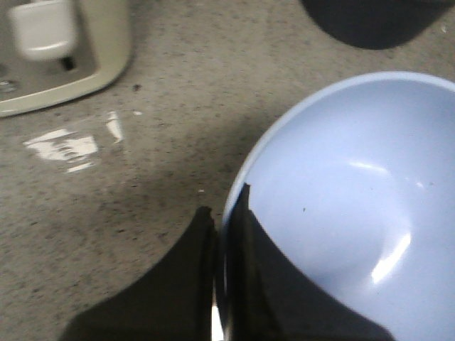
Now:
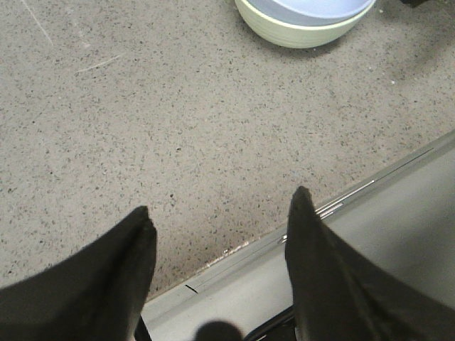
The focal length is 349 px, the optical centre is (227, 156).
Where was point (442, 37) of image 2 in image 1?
out of view
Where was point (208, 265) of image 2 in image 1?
out of view
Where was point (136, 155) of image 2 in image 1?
out of view
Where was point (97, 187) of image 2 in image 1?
out of view
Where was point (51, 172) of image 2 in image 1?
out of view
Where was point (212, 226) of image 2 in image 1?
out of view
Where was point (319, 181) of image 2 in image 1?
out of view
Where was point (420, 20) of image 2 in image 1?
out of view
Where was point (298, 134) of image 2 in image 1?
out of view
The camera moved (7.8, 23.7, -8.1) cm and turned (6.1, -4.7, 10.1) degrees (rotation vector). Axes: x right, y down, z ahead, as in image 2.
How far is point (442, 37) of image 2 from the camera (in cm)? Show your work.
Same point in image 1: out of view, so can't triangulate
Estimated depth ~ 35.7 cm
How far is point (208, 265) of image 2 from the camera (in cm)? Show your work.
Same point in image 1: out of view, so can't triangulate
Estimated depth ~ 26.4 cm
